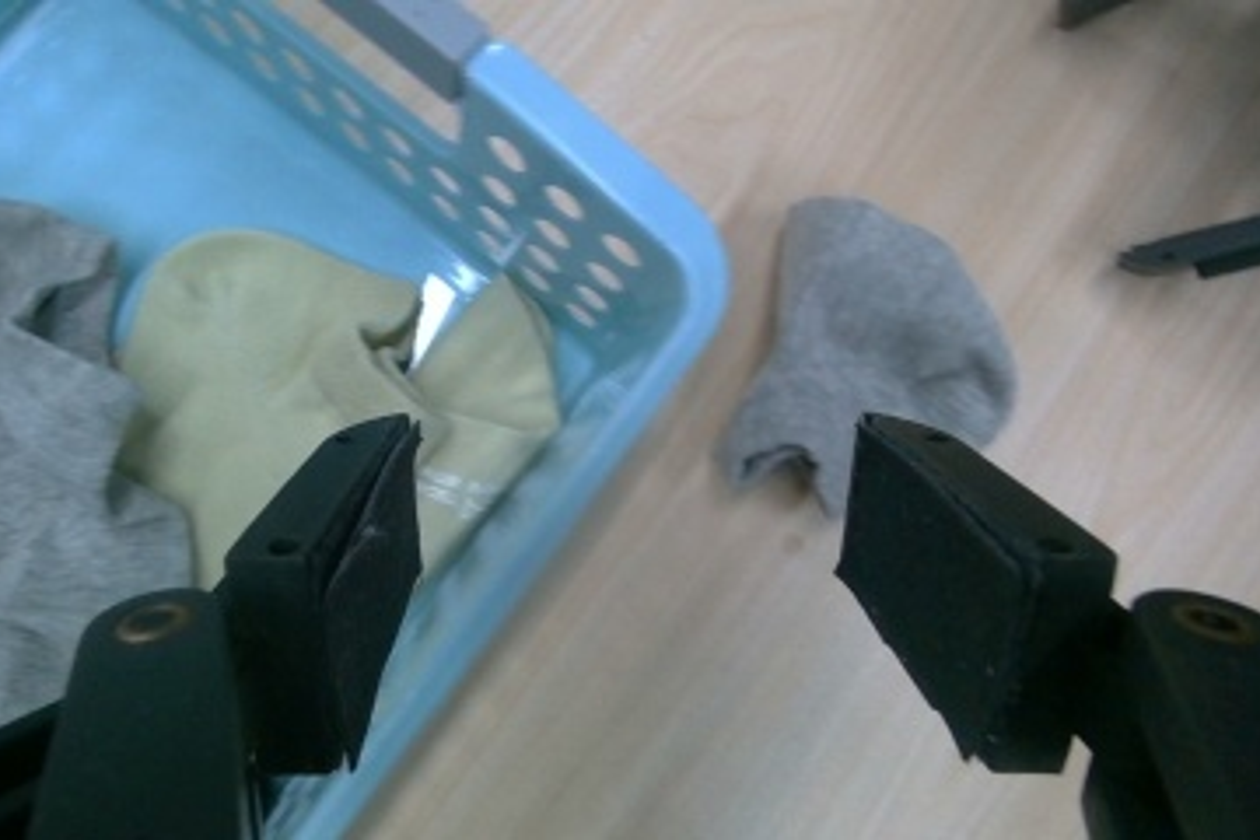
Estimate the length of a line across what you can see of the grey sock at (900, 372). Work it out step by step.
Physical size: about 6.3 cm
Edge pixels: (779, 338), (1008, 403)
Apparent size = sqrt((1008 - 779)^2 + (403 - 338)^2) = 238 px
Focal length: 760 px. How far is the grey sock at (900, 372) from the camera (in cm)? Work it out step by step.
Depth = focal length * physical size / apparent size = 760 * 6.3 / 238 = 20.1 cm
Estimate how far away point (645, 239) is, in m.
0.144
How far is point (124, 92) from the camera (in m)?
0.210
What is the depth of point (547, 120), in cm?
14.0
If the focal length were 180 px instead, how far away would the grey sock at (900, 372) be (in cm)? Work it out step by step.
Depth = focal length * physical size / apparent size = 180 * 6.3 / 238 = 4.8 cm
